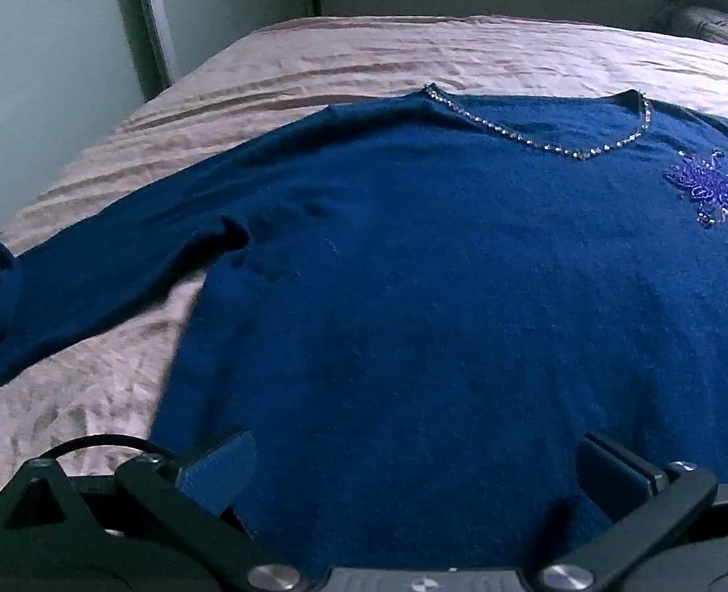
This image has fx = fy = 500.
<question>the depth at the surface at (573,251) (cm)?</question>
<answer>24.0cm</answer>
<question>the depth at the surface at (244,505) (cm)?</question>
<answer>16.3cm</answer>
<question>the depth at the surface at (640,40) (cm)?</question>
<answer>49.4cm</answer>
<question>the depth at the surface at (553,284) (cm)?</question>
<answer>22.3cm</answer>
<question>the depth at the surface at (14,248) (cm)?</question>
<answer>32.1cm</answer>
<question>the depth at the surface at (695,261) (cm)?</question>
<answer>22.4cm</answer>
